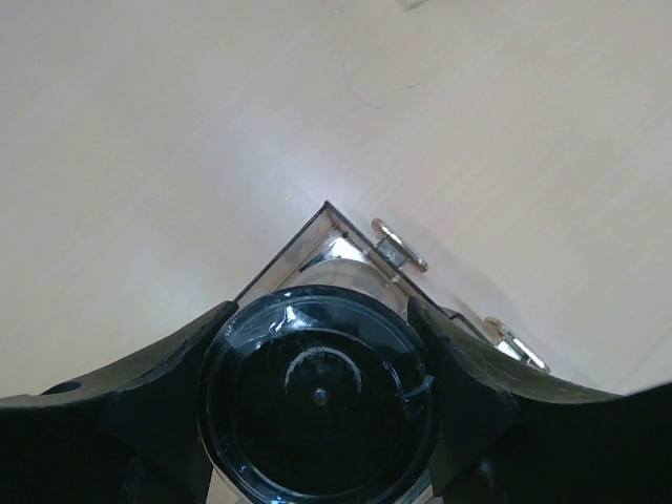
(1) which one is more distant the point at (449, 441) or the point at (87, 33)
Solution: The point at (87, 33).
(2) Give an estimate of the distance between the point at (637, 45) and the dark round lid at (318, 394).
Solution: 0.294 meters.
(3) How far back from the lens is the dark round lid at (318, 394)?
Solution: 0.102 meters.
